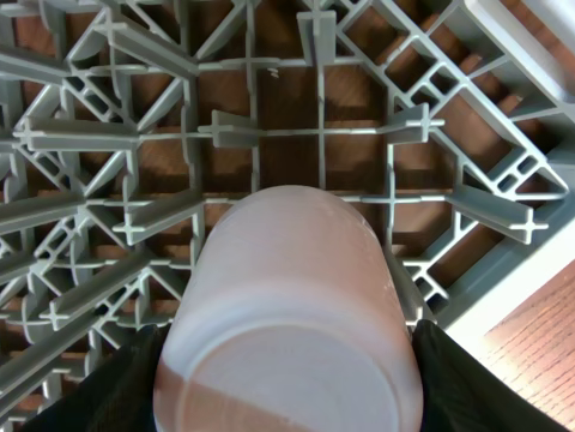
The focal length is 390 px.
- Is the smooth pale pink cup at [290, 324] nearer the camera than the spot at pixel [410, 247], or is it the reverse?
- The smooth pale pink cup at [290, 324]
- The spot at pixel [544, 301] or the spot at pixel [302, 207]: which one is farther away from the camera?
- The spot at pixel [544, 301]
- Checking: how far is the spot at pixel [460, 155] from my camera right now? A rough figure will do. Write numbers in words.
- Eight inches
